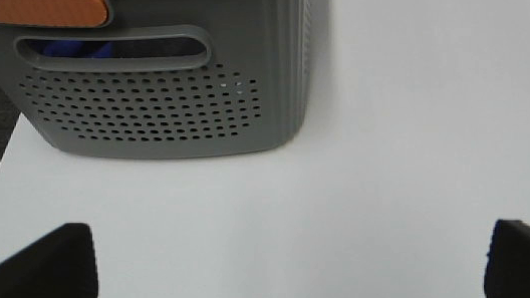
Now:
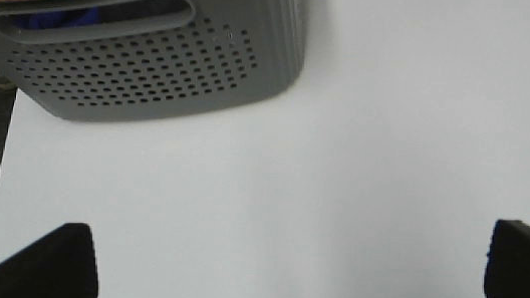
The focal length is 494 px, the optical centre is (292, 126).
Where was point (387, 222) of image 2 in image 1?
[375, 284]
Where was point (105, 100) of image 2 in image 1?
[107, 135]
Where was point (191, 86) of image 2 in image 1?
[193, 130]
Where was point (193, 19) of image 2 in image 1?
[206, 63]
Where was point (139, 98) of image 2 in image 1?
[140, 136]
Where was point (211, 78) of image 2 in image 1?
[214, 124]
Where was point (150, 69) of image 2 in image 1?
[156, 108]
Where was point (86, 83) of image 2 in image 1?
[92, 116]
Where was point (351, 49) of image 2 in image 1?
[351, 111]
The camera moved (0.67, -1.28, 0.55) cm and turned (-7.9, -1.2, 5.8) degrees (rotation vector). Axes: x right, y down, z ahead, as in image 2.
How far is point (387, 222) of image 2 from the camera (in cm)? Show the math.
Match in image 1: (375, 284)
Lens distortion: small
Without the rotation = (375, 284) rotated by (7.9, 1.2, -5.8) degrees = (395, 203)
Disparity in y = 203 - 222 = -19 px
Pixels from centre = 203 - 126 = 77 px
Depth = (focal length * move down - pixels from centre * move ahead) / disparity = (494 * (-1.28) - 77 * 0.55) / (-19) = (-632.32 - 42.35) / (-19) = -674.67 / (-19) = 35.5 cm
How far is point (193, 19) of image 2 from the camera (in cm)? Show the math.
Match in image 1: (206, 63)
Lens distortion: small
Without the rotation = (206, 63) rotated by (7.9, 1.2, -5.8) degrees = (205, 1)
Disparity in y = 1 - 19 = -18 px
Pixels from centre = 1 - 126 = -125 px
Depth = (focal length * move down - pixels from centre * move ahead) / disparity = (494 * (-1.28) - (-125) * 0.55) / (-18) = (-632.32 - (-68.75)) / (-18) = -563.57 / (-18) = 31.3 cm
